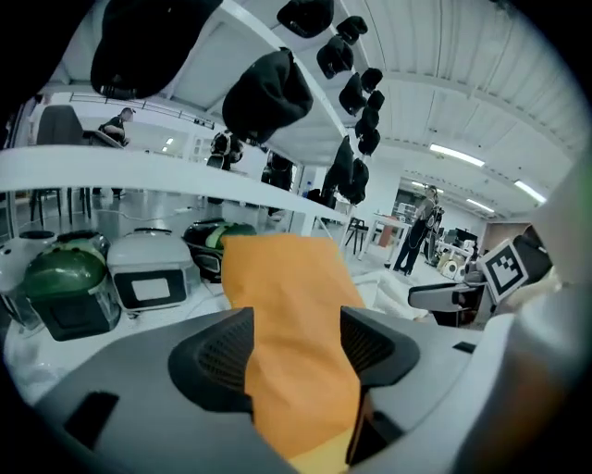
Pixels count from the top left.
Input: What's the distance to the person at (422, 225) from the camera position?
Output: 1710 millimeters.
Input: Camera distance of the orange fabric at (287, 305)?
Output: 236 millimeters.
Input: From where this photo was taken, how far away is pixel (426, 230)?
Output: 1678 millimeters.
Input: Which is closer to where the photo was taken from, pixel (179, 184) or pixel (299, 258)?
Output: Pixel (179, 184).
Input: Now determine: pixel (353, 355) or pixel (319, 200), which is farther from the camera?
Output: Pixel (319, 200).
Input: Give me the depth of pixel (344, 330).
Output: 83 millimeters.
